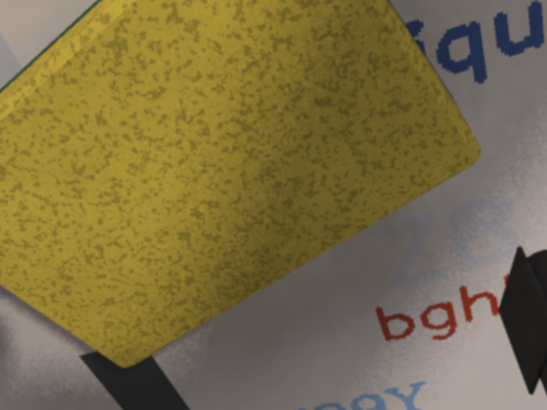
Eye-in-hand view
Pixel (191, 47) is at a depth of 4.6 inches.
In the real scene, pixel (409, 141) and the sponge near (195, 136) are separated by 1.7 inches, point to point.
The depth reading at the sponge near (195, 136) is 5.0 inches.
